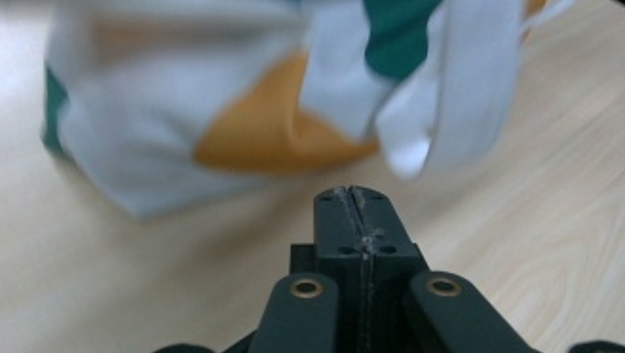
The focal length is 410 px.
camera distance: the spot at column 559, row 74 less than the spot at column 223, row 226? Write 1 for yes and 0 for no.

0

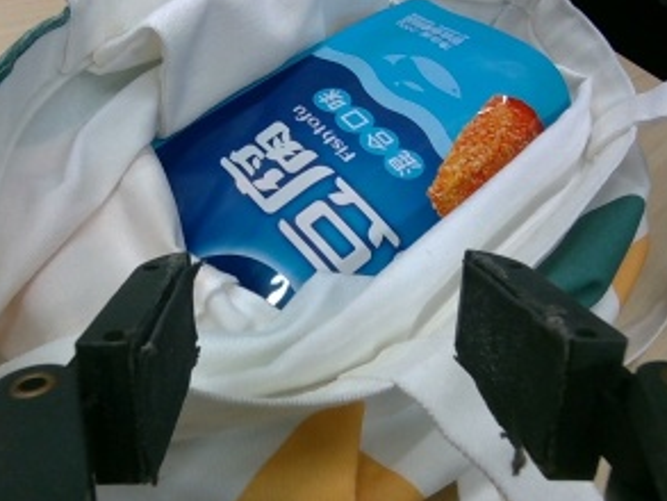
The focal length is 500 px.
camera distance: the spot at column 640, row 356 less than the spot at column 533, row 333? Write 1 for yes and 0 for no.

0

